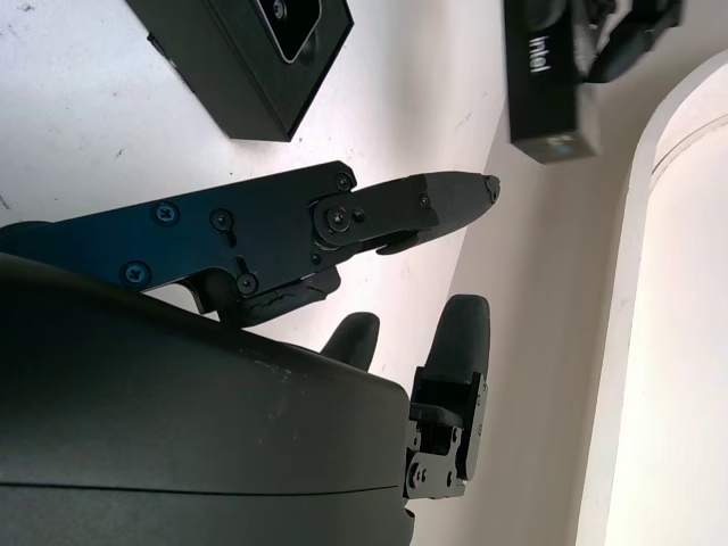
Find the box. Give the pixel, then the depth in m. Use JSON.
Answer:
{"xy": [246, 51], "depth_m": 0.165}

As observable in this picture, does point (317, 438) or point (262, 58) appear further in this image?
point (262, 58)

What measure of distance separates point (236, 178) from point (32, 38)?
100 mm

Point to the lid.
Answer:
(547,81)

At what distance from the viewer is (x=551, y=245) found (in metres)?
0.67

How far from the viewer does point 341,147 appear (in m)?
0.32

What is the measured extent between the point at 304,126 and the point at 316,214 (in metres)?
0.20

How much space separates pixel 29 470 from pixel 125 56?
0.536 ft

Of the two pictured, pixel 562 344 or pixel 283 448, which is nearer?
pixel 283 448

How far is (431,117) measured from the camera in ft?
1.56

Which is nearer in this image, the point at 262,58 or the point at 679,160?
the point at 262,58

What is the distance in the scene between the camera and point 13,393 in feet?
0.14

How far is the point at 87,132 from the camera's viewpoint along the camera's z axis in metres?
0.15

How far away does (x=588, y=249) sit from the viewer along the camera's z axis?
25.51 inches

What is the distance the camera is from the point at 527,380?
0.61m

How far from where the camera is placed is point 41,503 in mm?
44

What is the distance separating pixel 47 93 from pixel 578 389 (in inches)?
24.46

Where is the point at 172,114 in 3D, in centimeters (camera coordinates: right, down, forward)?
(-8.4, -6.6, 18.4)

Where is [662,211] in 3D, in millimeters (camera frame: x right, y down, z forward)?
(437, -95, 670)
